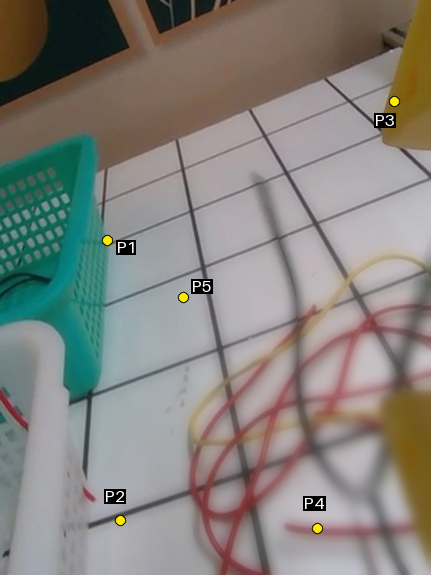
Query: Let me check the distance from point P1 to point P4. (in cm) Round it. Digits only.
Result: 37
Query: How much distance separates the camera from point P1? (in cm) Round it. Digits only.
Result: 55
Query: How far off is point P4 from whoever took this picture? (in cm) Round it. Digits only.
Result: 25
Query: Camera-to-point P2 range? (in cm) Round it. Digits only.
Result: 30
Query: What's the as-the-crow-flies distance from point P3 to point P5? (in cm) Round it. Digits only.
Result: 35
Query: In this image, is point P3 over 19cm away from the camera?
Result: No.
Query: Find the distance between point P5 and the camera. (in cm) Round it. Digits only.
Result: 43
